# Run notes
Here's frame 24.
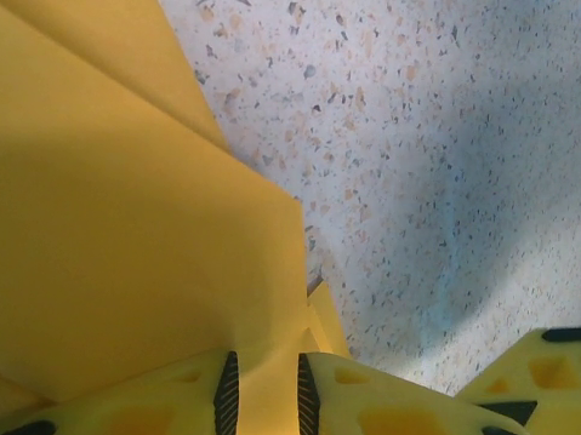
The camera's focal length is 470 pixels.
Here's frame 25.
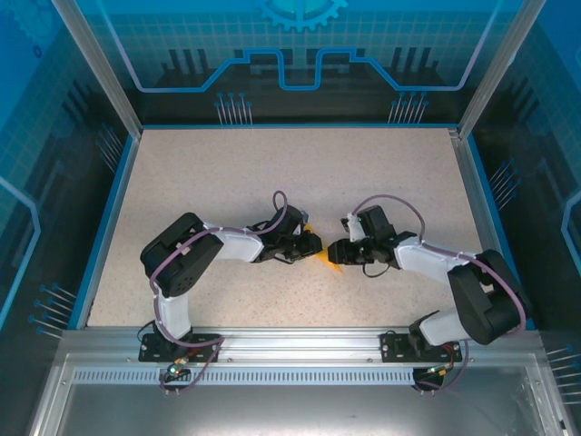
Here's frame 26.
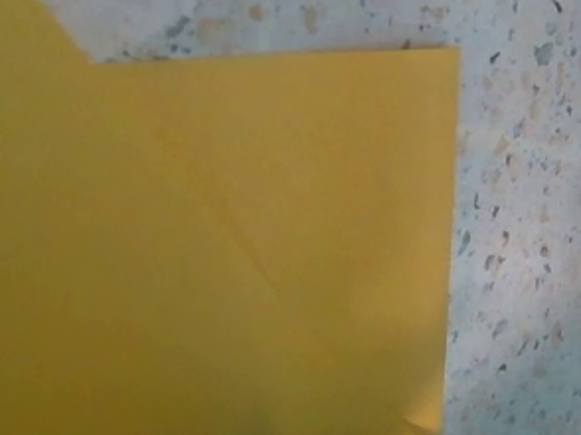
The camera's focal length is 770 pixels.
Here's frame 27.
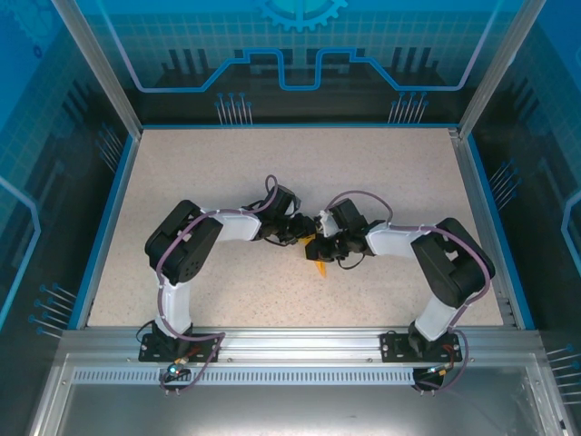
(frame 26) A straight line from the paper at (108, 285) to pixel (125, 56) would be 2.1cm long.
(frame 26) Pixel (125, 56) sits 7.0cm from the camera.
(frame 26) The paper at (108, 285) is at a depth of 7.3cm.
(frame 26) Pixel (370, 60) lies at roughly 8.8cm from the camera.
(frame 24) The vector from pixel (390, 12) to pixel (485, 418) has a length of 9.3cm.
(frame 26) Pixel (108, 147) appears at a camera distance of 7.0cm.
